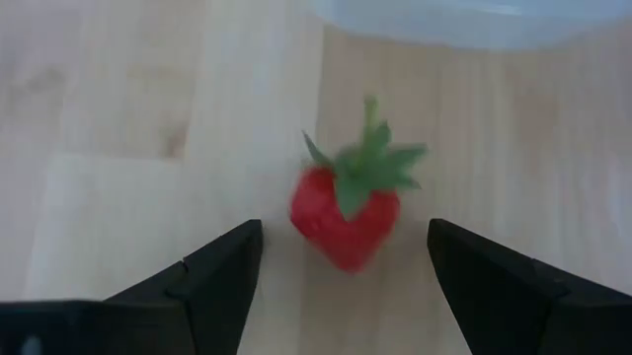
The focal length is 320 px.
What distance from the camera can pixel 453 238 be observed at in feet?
0.29

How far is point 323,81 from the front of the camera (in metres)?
0.12

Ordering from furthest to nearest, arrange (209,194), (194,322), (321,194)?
(209,194) → (321,194) → (194,322)

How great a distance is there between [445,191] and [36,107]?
15.5cm

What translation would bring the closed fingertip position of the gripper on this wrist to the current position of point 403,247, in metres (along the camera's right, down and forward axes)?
(0.020, 0.005, 0.005)

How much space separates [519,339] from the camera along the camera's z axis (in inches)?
2.58

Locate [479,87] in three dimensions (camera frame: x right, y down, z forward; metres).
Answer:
(0.064, -0.037, 0.126)

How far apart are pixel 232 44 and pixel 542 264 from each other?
4.82 inches

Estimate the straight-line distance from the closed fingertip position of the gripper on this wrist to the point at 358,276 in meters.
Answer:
0.01

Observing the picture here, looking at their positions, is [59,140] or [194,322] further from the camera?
[59,140]

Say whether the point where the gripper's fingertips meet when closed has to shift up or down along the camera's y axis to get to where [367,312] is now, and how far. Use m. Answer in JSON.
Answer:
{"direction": "down", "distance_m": 0.026}

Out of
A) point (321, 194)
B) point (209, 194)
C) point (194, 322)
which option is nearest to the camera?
point (194, 322)

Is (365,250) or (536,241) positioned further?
(536,241)

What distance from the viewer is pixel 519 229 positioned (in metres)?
0.12

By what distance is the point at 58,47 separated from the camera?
121 mm

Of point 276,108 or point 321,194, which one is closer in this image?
point 321,194

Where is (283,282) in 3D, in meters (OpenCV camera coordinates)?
(-0.012, 0.035, 0.110)

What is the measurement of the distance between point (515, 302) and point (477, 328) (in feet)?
0.06

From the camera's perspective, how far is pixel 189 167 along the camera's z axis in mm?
116

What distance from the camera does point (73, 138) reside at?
115mm

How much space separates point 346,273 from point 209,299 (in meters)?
0.06

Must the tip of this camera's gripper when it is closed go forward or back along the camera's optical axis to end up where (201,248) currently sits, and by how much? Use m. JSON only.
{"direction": "back", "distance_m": 0.029}

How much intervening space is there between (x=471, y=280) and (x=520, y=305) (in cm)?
1.7

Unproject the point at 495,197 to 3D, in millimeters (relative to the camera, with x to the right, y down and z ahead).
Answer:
(66, 6, 119)

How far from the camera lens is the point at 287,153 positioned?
0.12m

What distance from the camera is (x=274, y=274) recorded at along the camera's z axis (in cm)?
11.1

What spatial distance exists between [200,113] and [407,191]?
0.08 meters
